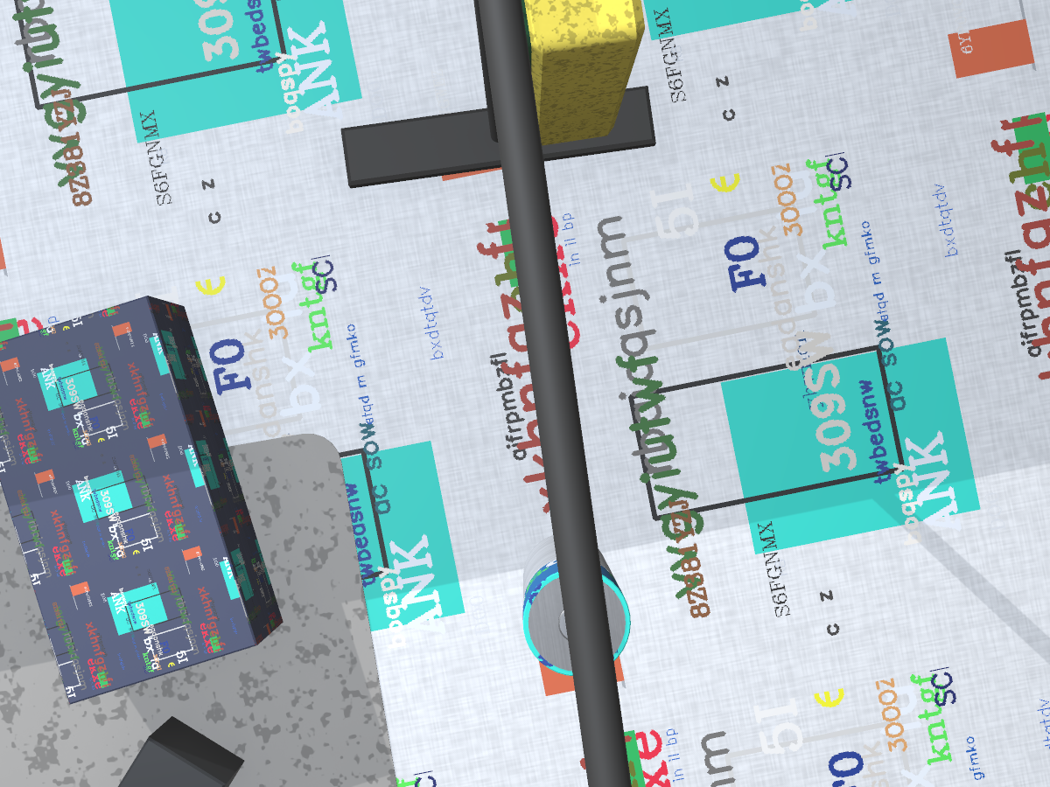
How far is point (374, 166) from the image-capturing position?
2.184 ft

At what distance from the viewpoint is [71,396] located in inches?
23.95

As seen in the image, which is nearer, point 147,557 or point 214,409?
point 147,557

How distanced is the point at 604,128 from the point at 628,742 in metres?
0.427

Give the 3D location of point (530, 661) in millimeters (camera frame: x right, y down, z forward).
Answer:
(3, 140, 675)

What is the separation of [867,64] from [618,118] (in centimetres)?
13.6

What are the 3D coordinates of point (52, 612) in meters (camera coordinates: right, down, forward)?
(-0.221, 0.103, 0.607)

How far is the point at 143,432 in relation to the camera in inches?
23.94

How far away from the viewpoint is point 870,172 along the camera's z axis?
0.678m

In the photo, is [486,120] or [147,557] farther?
[486,120]

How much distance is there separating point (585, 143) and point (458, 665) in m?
0.278

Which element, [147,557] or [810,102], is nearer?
[147,557]

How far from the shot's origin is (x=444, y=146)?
66.6 centimetres

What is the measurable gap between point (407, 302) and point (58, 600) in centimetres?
22.5

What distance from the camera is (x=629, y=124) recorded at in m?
0.666

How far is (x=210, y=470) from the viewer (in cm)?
62.3

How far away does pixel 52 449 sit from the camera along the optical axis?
0.608 meters

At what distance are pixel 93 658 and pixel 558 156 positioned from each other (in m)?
0.336

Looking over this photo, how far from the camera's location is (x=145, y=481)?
1.994 ft

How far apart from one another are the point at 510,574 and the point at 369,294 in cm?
16.4

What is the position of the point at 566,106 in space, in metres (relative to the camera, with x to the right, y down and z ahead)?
(0.010, -0.066, 0.298)
